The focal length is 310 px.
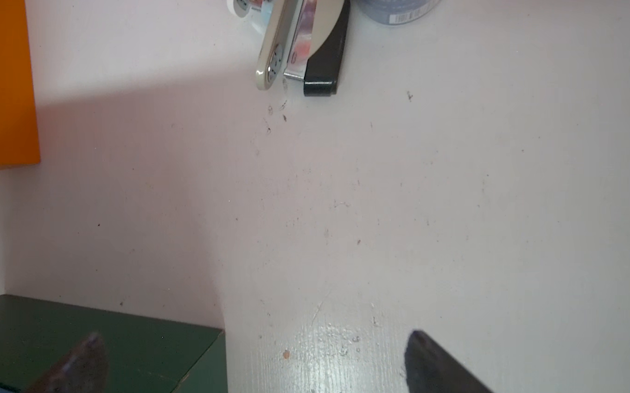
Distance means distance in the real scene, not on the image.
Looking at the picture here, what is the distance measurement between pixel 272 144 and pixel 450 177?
13.9 cm

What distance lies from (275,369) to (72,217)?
0.896 feet

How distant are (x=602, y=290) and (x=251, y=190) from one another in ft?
0.814

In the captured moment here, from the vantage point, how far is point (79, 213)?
31.7 centimetres

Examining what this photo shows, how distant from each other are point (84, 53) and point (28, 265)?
256mm

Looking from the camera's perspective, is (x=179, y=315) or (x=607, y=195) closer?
(x=607, y=195)

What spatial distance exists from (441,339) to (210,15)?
1.044 ft

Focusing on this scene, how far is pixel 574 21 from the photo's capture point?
0.226 m

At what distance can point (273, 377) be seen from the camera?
28.9 cm

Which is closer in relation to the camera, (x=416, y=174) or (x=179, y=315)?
(x=416, y=174)

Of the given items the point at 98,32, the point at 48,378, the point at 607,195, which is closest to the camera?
the point at 48,378

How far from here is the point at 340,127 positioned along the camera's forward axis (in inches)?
10.13

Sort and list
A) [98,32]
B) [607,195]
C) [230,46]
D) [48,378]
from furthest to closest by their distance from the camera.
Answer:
[98,32] > [230,46] > [607,195] > [48,378]

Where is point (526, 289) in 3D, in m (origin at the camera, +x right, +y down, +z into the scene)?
(0.140, 0.057, 0.247)

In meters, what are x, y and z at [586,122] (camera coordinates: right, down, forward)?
(0.170, -0.046, 0.231)

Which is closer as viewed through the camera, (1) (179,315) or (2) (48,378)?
(2) (48,378)

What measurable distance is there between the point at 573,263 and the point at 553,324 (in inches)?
1.60

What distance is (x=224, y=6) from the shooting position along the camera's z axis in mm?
265

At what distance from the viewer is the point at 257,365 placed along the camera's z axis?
291 mm

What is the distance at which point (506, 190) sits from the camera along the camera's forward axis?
243 mm

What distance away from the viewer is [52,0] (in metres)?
0.301

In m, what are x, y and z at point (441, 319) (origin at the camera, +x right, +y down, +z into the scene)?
(0.090, 0.084, 0.259)

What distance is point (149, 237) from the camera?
0.302 metres
